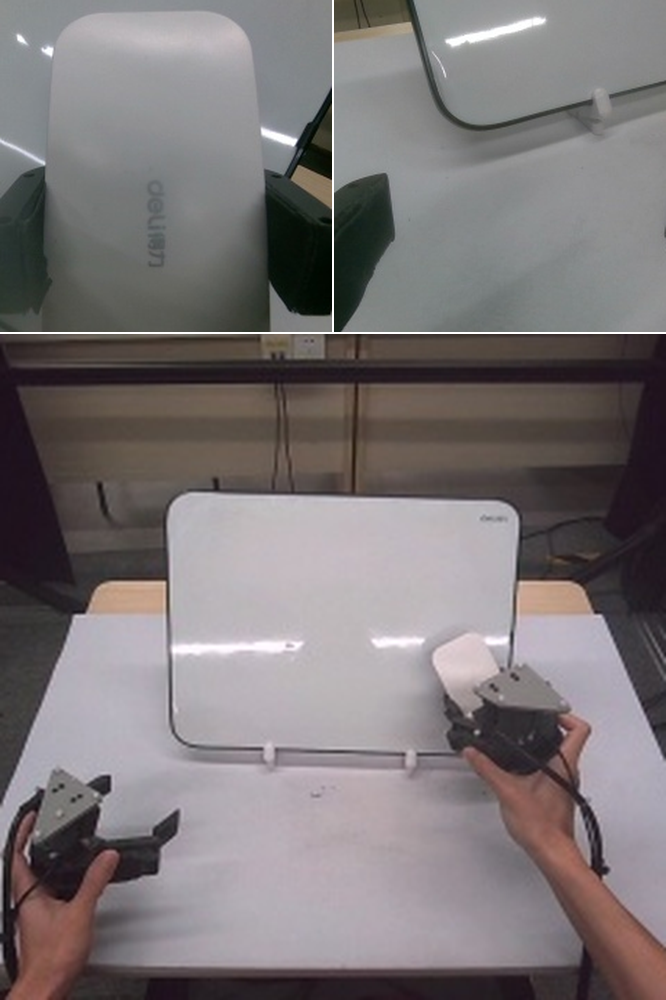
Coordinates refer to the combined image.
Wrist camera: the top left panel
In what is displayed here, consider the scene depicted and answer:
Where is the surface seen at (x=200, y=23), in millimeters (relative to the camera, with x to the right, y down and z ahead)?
(10, -43, 97)

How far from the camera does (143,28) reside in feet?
0.312

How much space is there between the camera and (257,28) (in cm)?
15.8

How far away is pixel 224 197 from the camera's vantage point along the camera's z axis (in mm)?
87

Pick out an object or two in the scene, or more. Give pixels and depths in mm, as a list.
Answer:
- eraser (154, 183): 84 mm

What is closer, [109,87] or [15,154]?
[109,87]

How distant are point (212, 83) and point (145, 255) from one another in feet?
0.168

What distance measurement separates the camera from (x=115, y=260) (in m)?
0.081

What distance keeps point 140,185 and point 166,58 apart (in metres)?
0.038

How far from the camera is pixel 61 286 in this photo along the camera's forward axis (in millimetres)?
80

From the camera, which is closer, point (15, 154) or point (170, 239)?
point (170, 239)

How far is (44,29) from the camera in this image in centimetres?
15.3

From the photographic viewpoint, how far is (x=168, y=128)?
0.287 ft

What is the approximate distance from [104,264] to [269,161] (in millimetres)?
100

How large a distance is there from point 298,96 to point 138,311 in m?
0.123

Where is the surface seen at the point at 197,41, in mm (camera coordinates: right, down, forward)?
(9, -37, 95)

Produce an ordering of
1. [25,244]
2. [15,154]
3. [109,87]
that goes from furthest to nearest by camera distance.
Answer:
[15,154] → [109,87] → [25,244]

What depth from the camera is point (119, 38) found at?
0.093 metres
